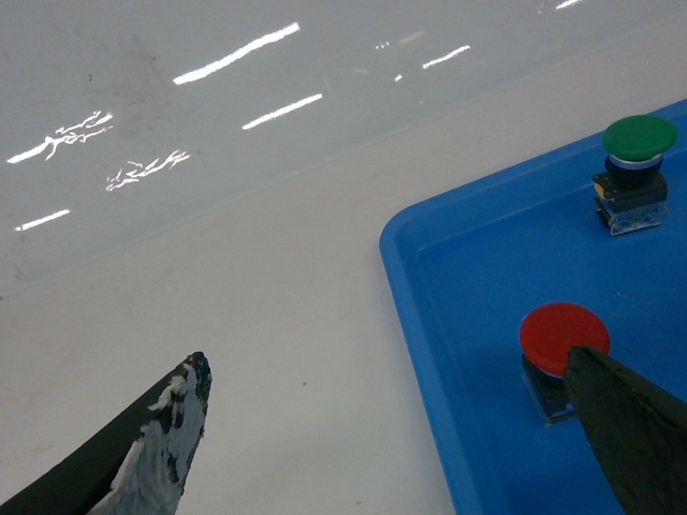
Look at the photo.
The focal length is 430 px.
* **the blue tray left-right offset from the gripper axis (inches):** 4.6 right
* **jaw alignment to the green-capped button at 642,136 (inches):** 6.4 right, 0.4 up
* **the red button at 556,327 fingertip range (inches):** 5.1
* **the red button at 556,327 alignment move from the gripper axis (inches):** 3.4 right, 2.1 down
